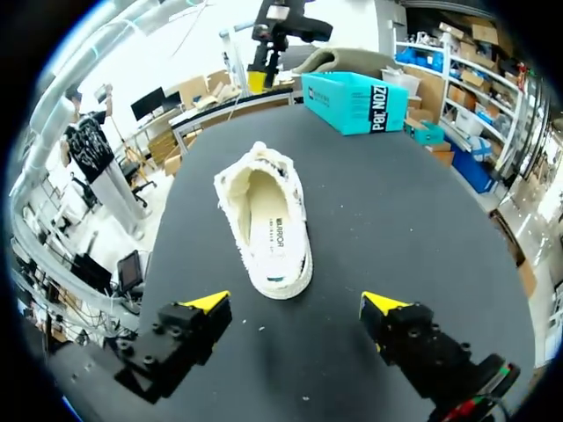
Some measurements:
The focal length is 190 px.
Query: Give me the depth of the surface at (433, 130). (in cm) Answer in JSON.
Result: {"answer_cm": 116.2}
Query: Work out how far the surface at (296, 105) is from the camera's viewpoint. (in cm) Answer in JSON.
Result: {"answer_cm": 67.2}
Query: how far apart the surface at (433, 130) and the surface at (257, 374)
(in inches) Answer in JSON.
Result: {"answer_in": 77.1}
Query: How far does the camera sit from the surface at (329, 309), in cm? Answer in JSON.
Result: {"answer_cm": 19.2}
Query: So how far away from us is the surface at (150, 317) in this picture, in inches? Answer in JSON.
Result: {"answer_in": 7.7}
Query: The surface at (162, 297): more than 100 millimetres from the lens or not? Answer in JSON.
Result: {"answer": true}
